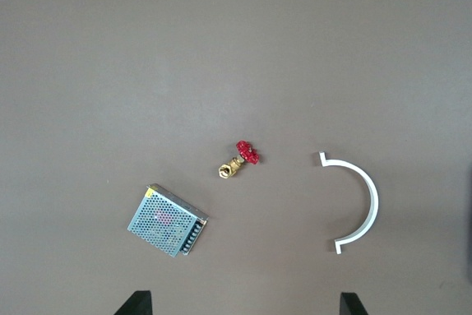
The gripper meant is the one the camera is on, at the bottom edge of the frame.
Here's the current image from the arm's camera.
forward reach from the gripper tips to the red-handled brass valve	17 inches
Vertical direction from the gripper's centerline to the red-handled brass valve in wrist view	up
